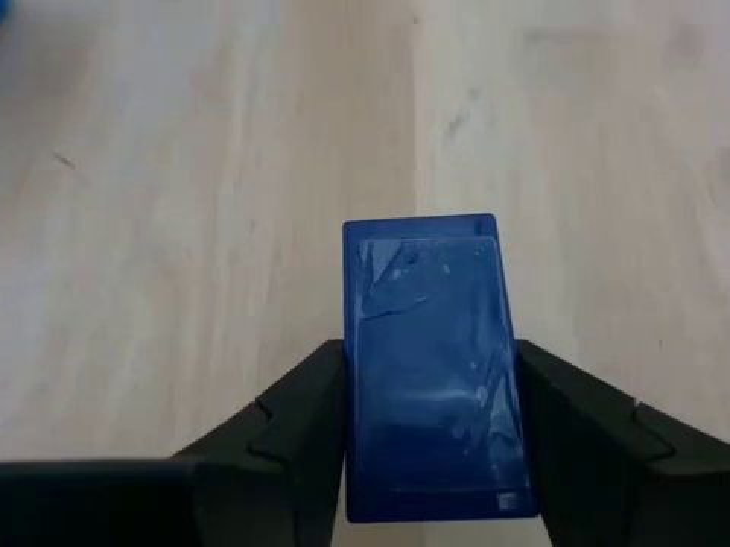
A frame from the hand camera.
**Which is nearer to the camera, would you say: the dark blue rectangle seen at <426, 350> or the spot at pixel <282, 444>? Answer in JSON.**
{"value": "spot at pixel <282, 444>"}

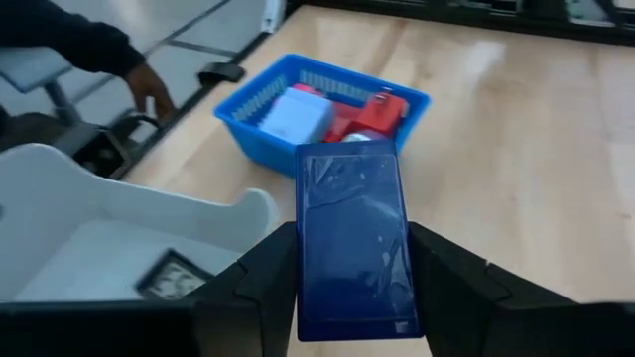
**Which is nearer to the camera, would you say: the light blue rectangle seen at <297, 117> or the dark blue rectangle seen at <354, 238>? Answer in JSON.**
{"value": "dark blue rectangle"}

